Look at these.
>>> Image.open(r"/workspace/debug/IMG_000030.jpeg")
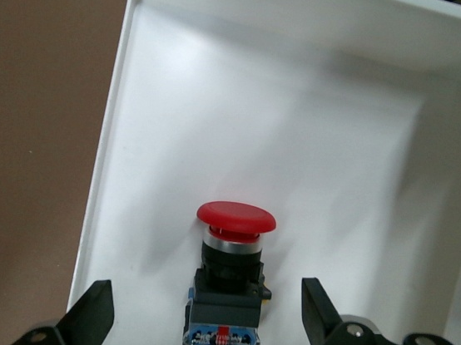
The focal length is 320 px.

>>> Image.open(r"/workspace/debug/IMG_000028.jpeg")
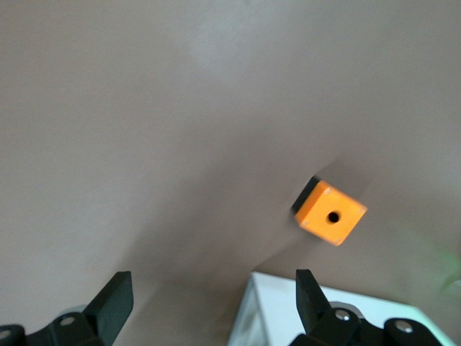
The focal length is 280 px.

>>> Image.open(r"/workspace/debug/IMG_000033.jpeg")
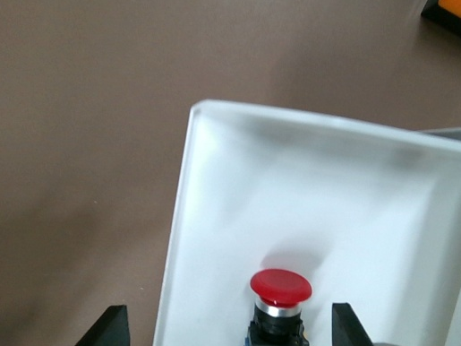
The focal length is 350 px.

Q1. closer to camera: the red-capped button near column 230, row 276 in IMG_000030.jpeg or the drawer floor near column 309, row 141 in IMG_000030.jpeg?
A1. The red-capped button

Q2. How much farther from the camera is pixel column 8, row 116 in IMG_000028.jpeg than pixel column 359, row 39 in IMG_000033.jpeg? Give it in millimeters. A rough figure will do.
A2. 65 mm

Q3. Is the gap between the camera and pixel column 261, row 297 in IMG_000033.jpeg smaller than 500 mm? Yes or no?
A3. Yes

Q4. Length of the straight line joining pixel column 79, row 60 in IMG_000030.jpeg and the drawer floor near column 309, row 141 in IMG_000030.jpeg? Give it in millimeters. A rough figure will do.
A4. 244 mm

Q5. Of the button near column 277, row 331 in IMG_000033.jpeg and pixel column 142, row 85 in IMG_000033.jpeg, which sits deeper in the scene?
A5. Pixel column 142, row 85 in IMG_000033.jpeg

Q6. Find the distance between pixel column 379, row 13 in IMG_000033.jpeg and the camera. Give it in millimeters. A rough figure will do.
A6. 352 mm

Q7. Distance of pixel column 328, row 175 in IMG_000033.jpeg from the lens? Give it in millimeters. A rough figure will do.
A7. 217 mm

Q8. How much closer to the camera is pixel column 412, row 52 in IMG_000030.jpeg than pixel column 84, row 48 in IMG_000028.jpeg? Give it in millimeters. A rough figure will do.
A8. 243 mm

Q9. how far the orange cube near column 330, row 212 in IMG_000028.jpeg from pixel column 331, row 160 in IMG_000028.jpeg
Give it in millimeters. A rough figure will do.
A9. 89 mm

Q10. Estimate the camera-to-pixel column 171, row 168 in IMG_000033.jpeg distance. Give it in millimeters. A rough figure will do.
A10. 378 mm

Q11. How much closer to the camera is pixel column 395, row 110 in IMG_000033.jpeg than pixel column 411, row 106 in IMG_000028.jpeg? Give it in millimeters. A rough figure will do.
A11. 85 mm

